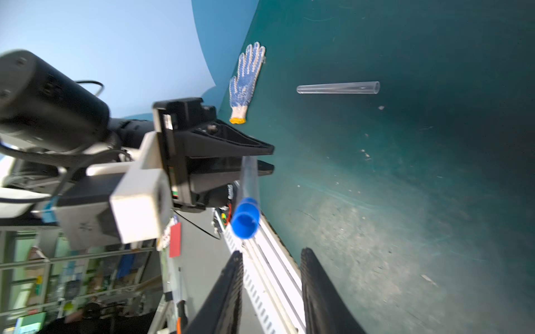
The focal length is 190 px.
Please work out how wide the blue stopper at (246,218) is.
0.016m
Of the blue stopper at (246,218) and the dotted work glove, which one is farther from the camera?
the dotted work glove
